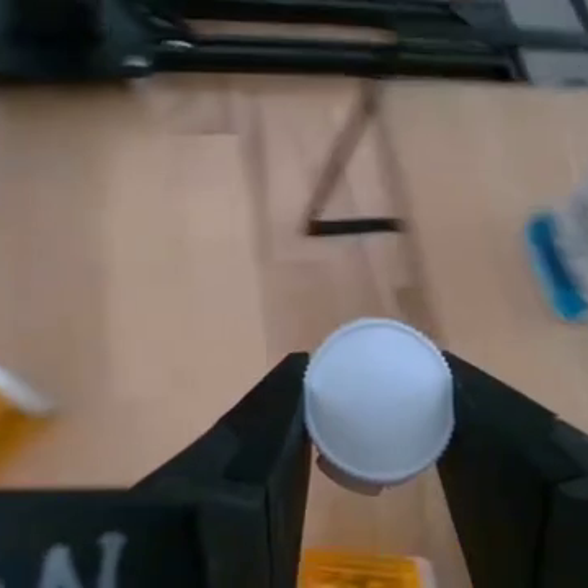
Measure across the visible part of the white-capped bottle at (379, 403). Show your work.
True size ≈ 2.9 cm
Edge pixels: (375, 319), (383, 488)
Size in the image = sqrt((383 - 375)^2 + (488 - 319)^2) = 169 px
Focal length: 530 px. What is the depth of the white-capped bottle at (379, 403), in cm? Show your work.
Depth = focal length * true size / size in the image = 530 * 2.9 / 169 = 9.1 cm
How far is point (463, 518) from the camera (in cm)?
8.4
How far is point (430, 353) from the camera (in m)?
0.095
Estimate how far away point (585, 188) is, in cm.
19.8
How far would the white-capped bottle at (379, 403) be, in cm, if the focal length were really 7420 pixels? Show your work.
Depth = focal length * true size / size in the image = 7420 * 2.9 / 169 = 127.3 cm
